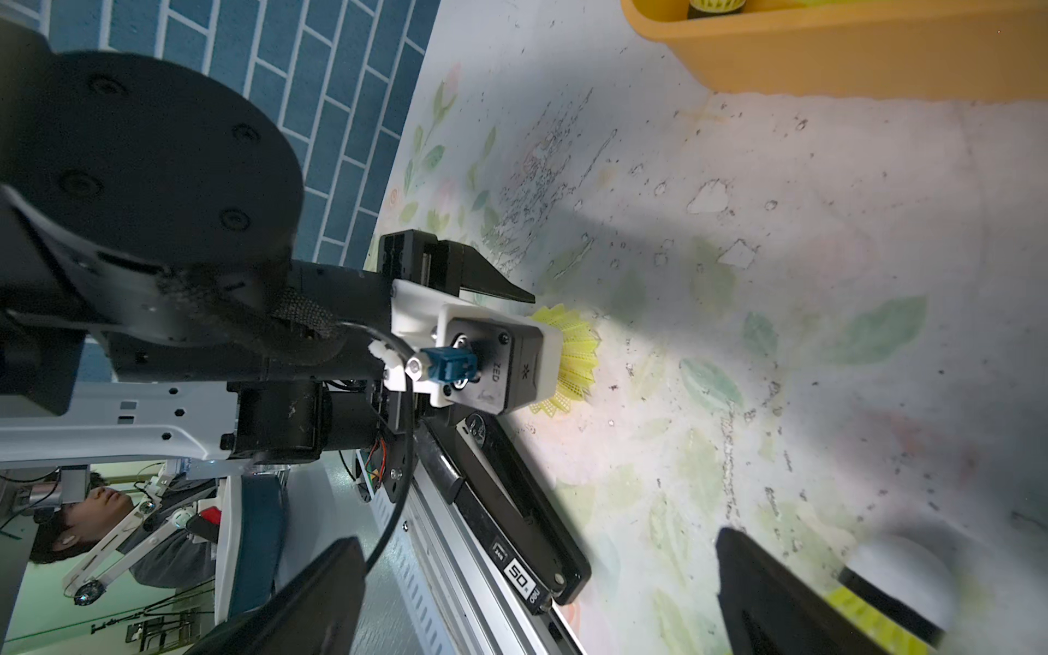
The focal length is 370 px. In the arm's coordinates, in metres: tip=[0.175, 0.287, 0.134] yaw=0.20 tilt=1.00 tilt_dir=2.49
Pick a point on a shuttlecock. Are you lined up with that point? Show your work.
Shuttlecock: pixel (575, 352)
Where the gripper would land if lowered vertically: (716, 494)
Gap right in the image ≈ -0.084 m
Gap up in the image ≈ 0.077 m
Image right, in the arm's axes = (cos(yaw), sin(yaw)) = (cos(0.20), sin(0.20)) = (0.980, 0.199)
Image up, in the arm's axes = (-sin(yaw), cos(yaw)) = (-0.199, 0.980)
Move = gap right × image right + gap up × image up = -0.084 × (0.980, 0.199) + 0.077 × (-0.199, 0.980) = (-0.098, 0.059) m
Target = tip + move = (0.175, 0.287) + (-0.098, 0.059) = (0.077, 0.346) m
Distance to move = √((-0.098)² + 0.059²) = 0.114 m
Lined up (within 0.02 m)? 0.114 ≥ 0.02, so no
